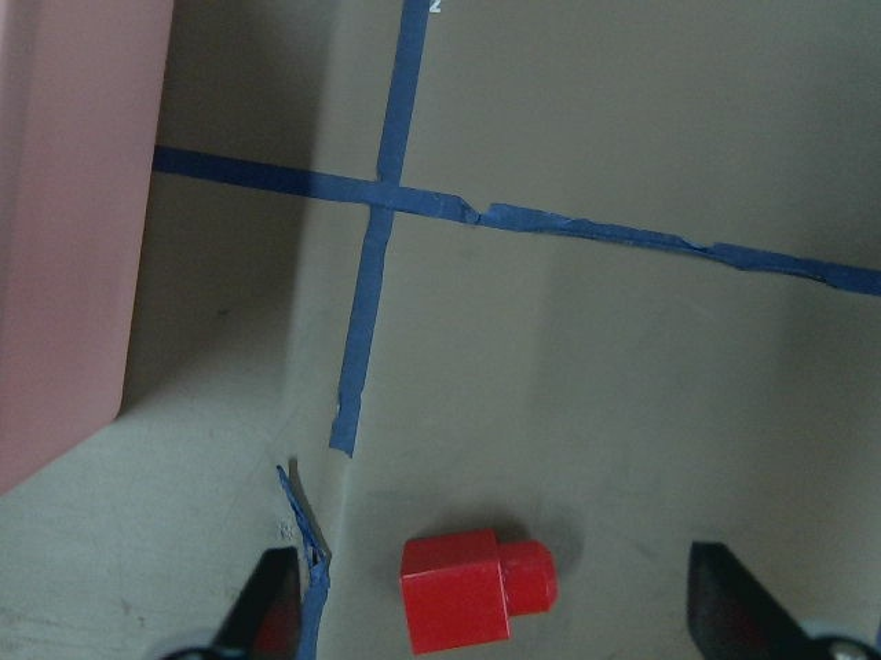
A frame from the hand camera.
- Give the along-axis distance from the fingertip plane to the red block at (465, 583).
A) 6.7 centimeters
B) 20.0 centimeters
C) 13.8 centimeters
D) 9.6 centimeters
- A
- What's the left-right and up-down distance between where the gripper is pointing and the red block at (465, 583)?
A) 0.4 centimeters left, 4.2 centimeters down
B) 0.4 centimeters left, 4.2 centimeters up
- A
